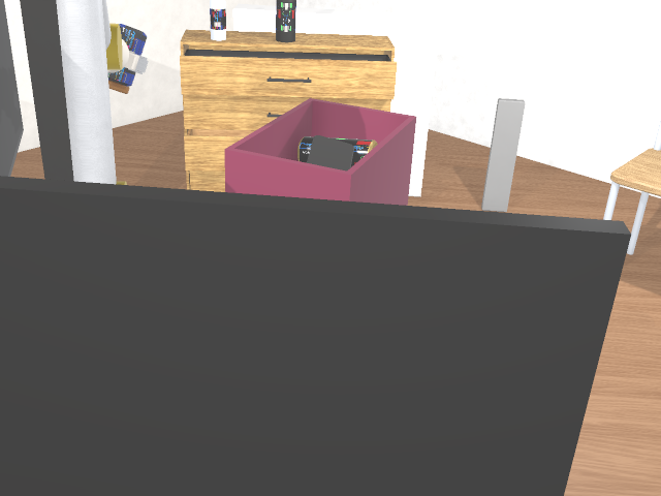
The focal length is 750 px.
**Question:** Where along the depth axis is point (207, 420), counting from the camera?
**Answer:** 59 cm

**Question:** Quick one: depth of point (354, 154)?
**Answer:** 125 cm

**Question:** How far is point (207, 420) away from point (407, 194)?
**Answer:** 82 cm

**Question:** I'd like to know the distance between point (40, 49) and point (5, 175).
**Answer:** 140 cm

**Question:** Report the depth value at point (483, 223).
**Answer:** 50 cm

